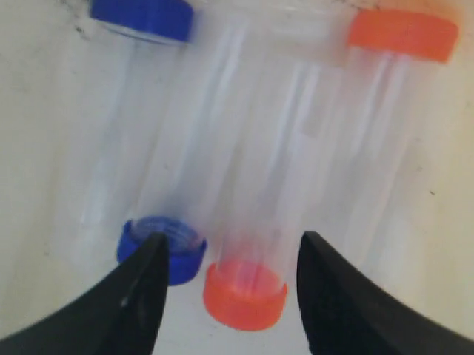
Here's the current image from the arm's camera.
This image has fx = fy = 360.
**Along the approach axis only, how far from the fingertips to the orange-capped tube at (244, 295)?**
Approx. 1.8 centimeters.

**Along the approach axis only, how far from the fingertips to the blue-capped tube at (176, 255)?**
Approx. 2.0 centimeters.

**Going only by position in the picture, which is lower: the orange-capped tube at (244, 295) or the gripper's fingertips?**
The orange-capped tube at (244, 295).

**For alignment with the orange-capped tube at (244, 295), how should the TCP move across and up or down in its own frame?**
0.4 centimeters right and 3.0 centimeters down.

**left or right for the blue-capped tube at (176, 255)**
Left.

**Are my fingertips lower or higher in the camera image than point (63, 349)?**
Higher.

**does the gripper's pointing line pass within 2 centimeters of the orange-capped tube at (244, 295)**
No.

